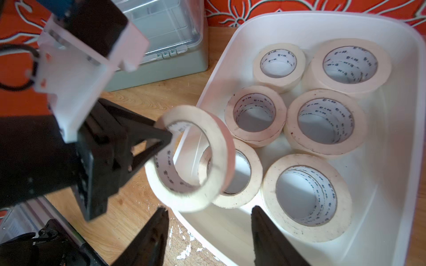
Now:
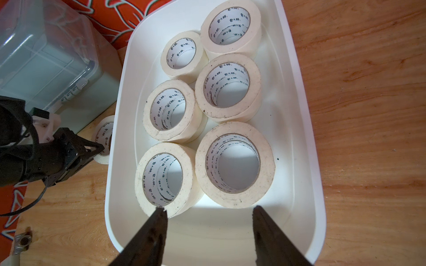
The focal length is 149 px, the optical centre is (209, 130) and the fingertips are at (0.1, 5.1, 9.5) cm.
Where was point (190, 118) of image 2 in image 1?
[275, 132]
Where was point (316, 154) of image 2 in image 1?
[407, 238]
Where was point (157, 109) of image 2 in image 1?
[239, 105]
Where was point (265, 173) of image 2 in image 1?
[337, 223]
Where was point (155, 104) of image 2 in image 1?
[241, 101]
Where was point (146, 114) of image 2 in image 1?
[229, 105]
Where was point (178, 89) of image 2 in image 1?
[271, 99]
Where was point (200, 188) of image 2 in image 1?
[263, 199]
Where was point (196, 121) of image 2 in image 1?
[275, 137]
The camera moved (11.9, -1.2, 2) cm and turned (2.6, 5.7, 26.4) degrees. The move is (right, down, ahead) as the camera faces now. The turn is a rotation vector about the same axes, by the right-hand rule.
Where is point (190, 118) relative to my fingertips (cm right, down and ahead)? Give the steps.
In image 1: (275, 132)
Lens distortion: small
Without the rotation = (275, 132) rotated by (-2.6, -5.7, -26.4) degrees = (254, 113)
Disparity in x = 254 - 190 = 64 px
Pixels from centre = 254 - 209 = 45 px
Depth = (focal length × move right - pixels from centre × move ahead) / disparity = (149 × 11.9 - 45 × 2) / 64 = (1773.1 - 90) / 64 = 1683.1 / 64 = 26.3 cm
Right of the camera = (x - centre x) × depth / focal length = (190 - 209) × 26.3 / 149 = -3.4 cm
Down from the camera = (y - centre y) × depth / focal length = (118 - 130) × 26.3 / 149 = -2.1 cm
Offset = (right, down, depth) - fingertips = (-3.4, -2.1, 26.3) - (0.1, 5.1, 9.5) = (-3.5, -7.2, 16.8) cm
Would the fingertips close on that exact spot? no
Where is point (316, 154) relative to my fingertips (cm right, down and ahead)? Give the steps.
In image 1: (407, 238)
Lens distortion: small
Without the rotation = (407, 238) rotated by (-2.6, -5.7, -26.4) degrees = (398, 147)
Disparity in x = 398 - 316 = 82 px
Pixels from centre = 398 - 209 = 189 px
Depth = (focal length × move right - pixels from centre × move ahead) / disparity = (149 × 11.9 - 189 × 2) / 82 = (1773.1 - 378) / 82 = 1395.1 / 82 = 17.0 cm
Right of the camera ≈ 12.2 cm
Down from the camera ≈ 2.5 cm
Offset = (right, down, depth) - fingertips = (12.2, 2.5, 17.0) - (0.1, 5.1, 9.5) = (12.1, -2.6, 7.5) cm
Would the fingertips close on that exact spot? no
